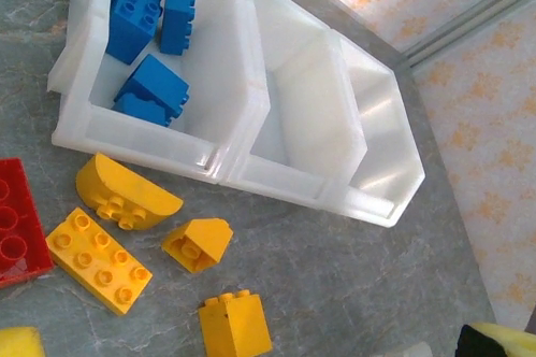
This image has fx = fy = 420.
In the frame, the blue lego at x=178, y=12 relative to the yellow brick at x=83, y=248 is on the right.
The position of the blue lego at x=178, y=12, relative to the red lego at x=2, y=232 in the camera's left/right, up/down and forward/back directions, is 0.071 m right, 0.160 m up and 0.116 m forward.
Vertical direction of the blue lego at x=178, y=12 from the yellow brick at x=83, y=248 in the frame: up
